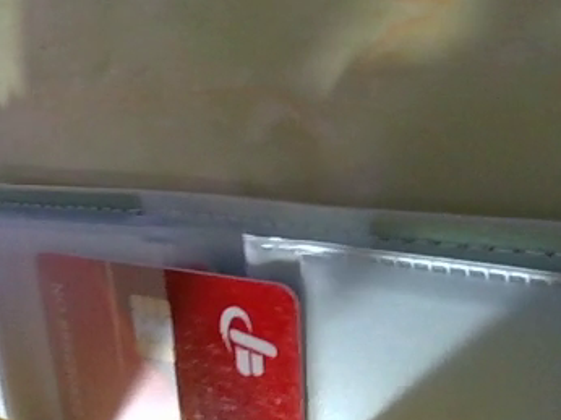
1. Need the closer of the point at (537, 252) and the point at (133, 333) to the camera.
the point at (537, 252)
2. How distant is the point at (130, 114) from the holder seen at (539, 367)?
7.2 cm
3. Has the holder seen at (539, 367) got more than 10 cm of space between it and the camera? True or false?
false
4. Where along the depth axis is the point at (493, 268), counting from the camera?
7.5 cm
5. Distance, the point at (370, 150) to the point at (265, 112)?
1.7 cm
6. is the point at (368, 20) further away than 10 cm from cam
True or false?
false
